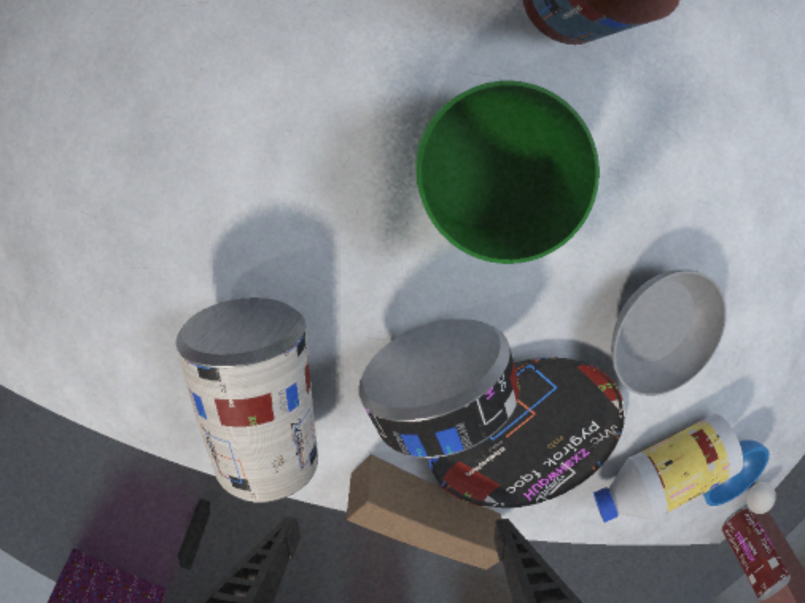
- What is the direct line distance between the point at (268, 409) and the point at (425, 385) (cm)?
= 8
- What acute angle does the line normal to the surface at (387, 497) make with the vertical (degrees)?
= 90
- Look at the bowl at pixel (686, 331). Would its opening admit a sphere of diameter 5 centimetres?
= yes
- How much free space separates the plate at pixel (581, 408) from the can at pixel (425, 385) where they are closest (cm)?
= 1
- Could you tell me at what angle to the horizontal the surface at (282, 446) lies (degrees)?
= 41
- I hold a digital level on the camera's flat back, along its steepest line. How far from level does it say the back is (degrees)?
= 24
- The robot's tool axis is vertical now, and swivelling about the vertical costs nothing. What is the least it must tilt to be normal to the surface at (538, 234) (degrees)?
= 89
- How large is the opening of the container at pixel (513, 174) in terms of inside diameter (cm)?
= 8
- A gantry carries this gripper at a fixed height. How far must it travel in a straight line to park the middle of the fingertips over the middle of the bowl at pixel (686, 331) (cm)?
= 19
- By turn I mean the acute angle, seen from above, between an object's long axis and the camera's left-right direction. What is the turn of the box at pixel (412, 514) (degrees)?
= 37
